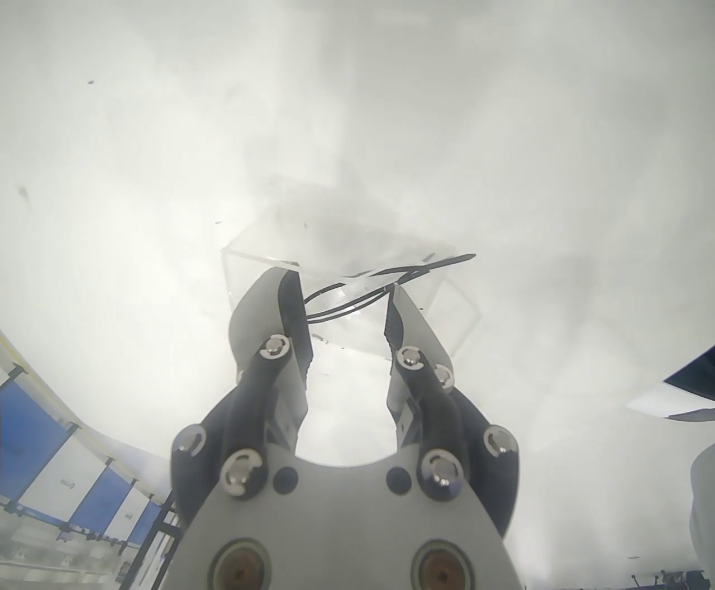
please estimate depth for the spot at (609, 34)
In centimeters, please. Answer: Its depth is about 6.7 cm.
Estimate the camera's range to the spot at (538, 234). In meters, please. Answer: The spot at (538, 234) sits about 0.110 m away.
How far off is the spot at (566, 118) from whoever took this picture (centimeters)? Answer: It's 8.4 cm away.
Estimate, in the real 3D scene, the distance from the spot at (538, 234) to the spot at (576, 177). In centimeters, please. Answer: ~2.4 cm
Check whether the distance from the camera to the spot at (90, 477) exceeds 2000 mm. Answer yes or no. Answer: Yes.
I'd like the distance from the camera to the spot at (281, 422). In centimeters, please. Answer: About 7.5 cm from the camera.
